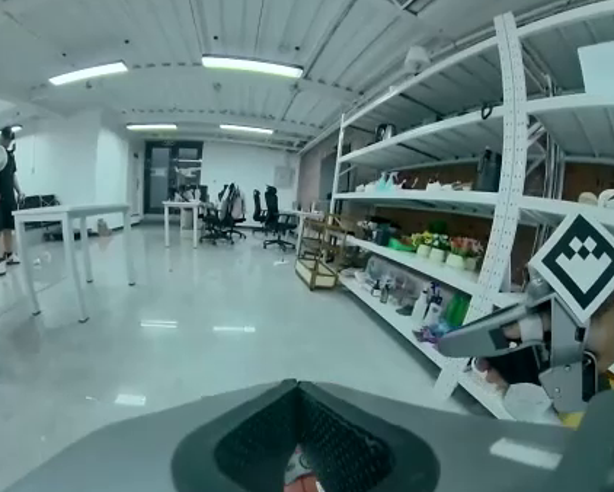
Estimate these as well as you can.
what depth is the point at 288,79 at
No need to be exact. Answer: 308 cm.
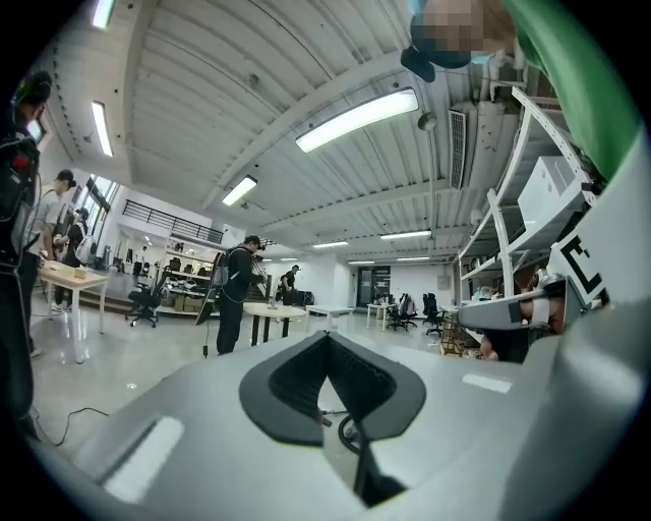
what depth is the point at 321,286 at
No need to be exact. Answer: 588 cm.
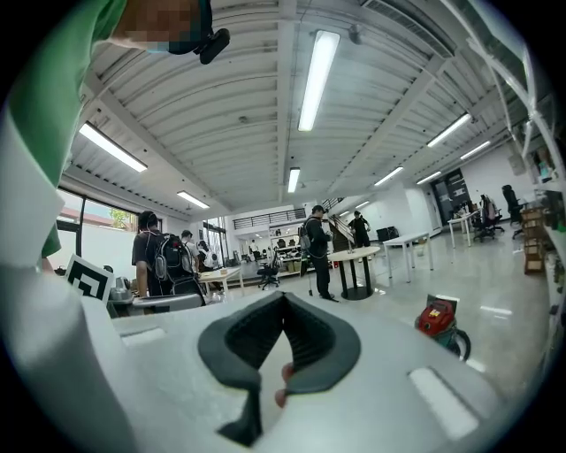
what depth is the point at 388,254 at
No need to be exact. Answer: 224 cm.
